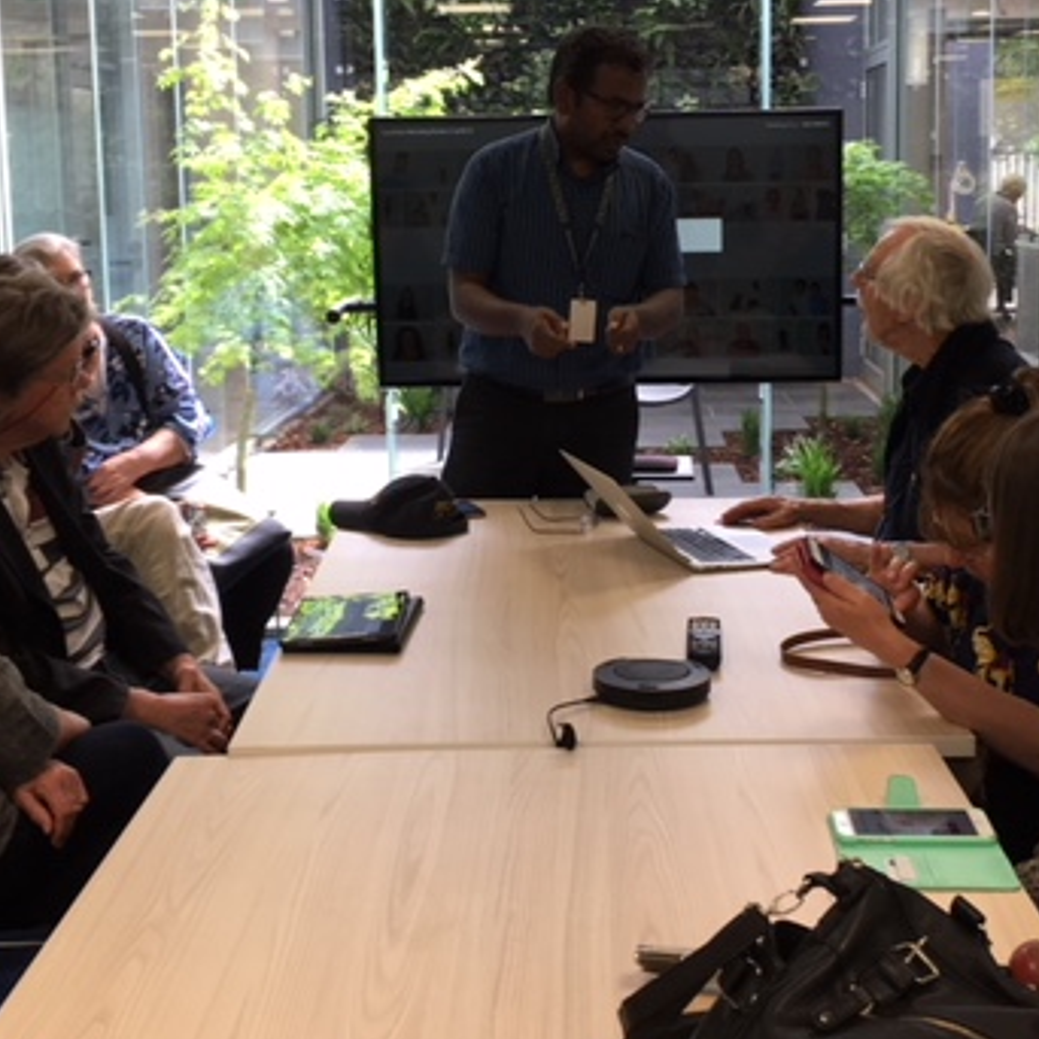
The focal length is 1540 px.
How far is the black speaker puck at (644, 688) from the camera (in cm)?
220.7
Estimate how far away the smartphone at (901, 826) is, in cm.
176.3
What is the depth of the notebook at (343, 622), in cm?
254.3
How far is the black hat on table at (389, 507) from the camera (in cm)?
328.3
